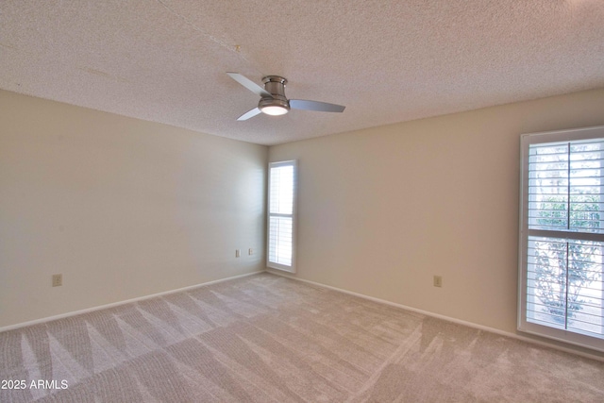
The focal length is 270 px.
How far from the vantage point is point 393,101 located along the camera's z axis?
2734 mm

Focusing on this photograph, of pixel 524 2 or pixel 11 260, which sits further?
pixel 11 260

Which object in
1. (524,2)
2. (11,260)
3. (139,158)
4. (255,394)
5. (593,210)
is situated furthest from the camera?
(139,158)

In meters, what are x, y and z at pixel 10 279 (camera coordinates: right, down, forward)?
(-2.85, 0.77, 2.68)

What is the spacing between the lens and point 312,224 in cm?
434

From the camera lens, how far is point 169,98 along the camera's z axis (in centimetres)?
273

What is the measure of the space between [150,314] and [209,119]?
7.83 ft

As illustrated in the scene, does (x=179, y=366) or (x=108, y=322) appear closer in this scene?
(x=179, y=366)

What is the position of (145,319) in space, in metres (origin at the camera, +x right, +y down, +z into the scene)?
(-1.69, 1.28, 2.96)

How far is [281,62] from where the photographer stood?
6.52ft

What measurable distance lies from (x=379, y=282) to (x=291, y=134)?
2.45 meters

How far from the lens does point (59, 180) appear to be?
9.68ft

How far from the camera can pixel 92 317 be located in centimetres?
297

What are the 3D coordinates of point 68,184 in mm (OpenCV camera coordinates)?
(-2562, -186, 3002)

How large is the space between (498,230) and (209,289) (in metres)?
3.69

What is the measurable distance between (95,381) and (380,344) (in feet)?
7.39

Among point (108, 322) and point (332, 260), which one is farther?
point (332, 260)

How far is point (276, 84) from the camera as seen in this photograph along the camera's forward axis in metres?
2.21

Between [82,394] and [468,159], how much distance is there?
12.7 feet

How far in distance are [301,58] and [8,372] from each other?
3154mm

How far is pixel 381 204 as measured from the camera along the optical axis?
360 centimetres

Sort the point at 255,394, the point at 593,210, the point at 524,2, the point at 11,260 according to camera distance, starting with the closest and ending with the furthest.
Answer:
the point at 524,2 → the point at 255,394 → the point at 593,210 → the point at 11,260

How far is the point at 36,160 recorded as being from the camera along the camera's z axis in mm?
2812
